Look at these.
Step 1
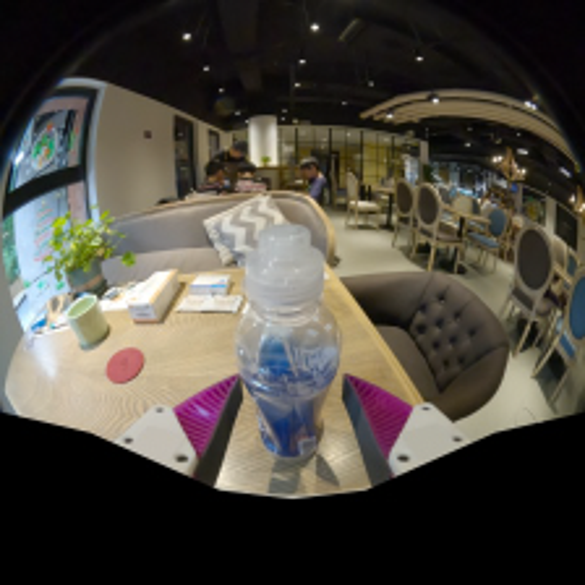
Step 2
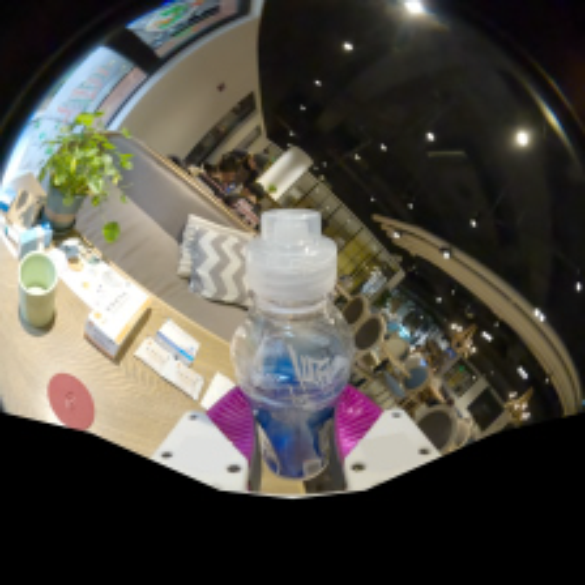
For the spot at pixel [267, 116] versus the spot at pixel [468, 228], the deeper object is the spot at pixel [267, 116].
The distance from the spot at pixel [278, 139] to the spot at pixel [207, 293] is 546.2 centimetres.
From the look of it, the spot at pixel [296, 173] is 467.2 centimetres from the camera.
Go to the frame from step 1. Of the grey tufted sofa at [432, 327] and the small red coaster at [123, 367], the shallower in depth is the small red coaster.
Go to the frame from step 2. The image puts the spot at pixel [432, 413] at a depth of 136.0 centimetres.
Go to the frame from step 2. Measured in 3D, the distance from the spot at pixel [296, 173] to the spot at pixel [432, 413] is 502.2 centimetres.
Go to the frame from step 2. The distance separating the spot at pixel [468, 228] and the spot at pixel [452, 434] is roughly 305.1 centimetres.
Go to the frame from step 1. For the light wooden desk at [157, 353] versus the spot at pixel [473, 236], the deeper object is the spot at pixel [473, 236].
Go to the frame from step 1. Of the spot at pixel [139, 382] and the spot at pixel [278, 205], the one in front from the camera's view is the spot at pixel [139, 382].
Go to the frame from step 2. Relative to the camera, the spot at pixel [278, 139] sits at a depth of 490.3 centimetres.
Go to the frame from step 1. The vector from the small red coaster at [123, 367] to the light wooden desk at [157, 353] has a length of 7.7 centimetres.
